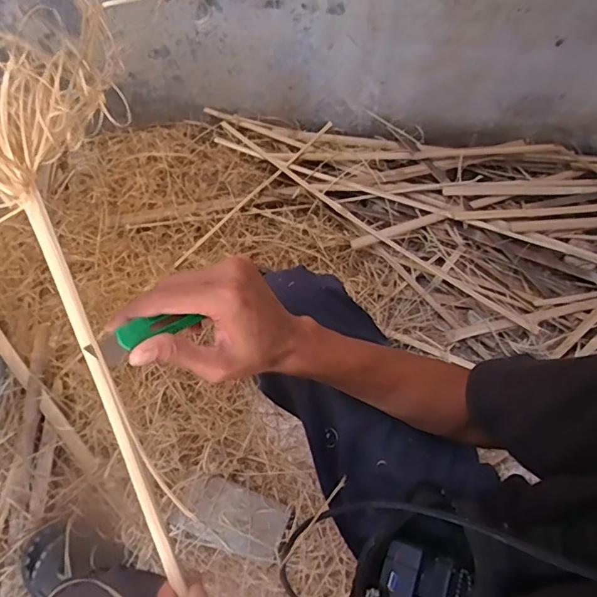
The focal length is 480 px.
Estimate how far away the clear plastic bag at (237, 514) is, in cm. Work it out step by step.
Endpoints: (184, 496), (281, 538)
Physical size: about 18.7 cm
Size in pixels = sqrt((281 - 184)^2 + (538 - 496)^2) = 106 px
Distance from the camera = focal length * physical size / size in pixels = 480 * 18.7 / 106 = 84.7 cm
